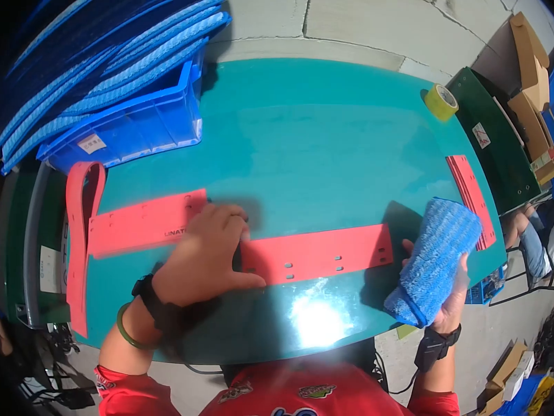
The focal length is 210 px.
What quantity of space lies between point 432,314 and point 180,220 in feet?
1.114

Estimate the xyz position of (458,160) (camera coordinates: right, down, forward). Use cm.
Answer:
(40.9, -11.0, 34.4)

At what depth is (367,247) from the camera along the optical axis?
11.25 inches

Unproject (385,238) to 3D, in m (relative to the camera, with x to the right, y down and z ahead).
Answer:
(0.164, 0.046, 0.293)

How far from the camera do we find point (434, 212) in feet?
0.705

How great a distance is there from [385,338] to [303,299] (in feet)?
3.279

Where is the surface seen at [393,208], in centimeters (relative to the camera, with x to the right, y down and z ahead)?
(19.2, 0.1, 31.5)

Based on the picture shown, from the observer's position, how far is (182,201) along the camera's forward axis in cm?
27.4

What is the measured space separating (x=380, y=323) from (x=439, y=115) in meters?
0.548

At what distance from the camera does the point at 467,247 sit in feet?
0.581

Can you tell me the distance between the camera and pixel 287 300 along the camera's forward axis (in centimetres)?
26.6

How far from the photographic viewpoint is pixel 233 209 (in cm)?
26.4

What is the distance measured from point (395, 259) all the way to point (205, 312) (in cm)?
29.0

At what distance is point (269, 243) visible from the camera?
281 mm

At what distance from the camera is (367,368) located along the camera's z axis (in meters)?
0.359

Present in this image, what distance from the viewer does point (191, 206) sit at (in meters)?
0.275

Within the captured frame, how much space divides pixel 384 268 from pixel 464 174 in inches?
12.12

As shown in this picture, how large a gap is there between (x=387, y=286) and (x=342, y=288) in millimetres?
76
